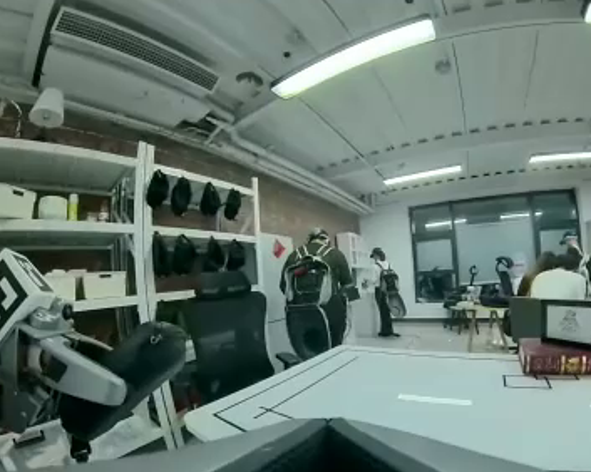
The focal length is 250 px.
point (457,400) distance from viewpoint: 335 mm
estimated depth of the held case at (143,357): 198 mm
point (272,245) depth estimate: 2505 mm
lens-to-point (158,446) distance: 1281 mm
